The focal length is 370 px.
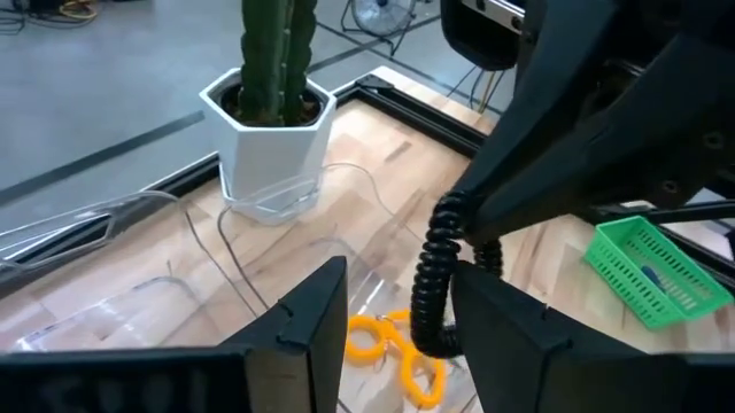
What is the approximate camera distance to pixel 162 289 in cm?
36.7

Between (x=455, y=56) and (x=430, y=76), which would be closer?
(x=430, y=76)

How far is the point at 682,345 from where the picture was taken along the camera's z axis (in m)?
0.47

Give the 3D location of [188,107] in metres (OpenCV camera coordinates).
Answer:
(-0.993, -0.562, 2.020)

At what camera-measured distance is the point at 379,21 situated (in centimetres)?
307.9

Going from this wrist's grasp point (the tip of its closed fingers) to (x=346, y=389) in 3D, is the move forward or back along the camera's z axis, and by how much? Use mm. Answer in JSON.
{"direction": "forward", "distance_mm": 232}

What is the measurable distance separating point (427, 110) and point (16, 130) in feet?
6.27

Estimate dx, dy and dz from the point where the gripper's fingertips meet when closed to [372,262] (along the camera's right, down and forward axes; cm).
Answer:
(-0.8, 4.4, 34.5)

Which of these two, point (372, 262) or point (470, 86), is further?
point (470, 86)

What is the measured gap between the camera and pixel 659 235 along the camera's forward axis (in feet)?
1.78

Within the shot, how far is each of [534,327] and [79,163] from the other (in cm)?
199.1

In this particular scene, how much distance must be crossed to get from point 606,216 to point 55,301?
0.72m

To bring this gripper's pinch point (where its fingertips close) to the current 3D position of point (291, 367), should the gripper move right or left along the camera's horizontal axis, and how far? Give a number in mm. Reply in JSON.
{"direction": "left", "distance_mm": 21}

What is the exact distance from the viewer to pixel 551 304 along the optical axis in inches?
18.54

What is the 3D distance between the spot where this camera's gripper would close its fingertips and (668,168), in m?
0.09

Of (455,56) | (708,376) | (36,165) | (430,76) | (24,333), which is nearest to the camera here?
(708,376)

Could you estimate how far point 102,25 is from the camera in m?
2.40

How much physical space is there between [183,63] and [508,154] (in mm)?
2670

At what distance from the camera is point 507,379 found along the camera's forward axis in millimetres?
74

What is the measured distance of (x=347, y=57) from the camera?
9.505 feet

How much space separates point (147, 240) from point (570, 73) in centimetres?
42.7

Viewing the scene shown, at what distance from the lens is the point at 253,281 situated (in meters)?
0.40

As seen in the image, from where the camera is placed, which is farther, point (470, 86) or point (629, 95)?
point (470, 86)

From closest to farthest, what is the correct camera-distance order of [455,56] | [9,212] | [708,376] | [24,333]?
[708,376]
[24,333]
[9,212]
[455,56]

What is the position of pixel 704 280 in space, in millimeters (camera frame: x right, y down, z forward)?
(452, 95, 498)

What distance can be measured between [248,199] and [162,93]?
6.623 ft

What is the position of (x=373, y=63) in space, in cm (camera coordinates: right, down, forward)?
(2.4, -115.9, 293.5)
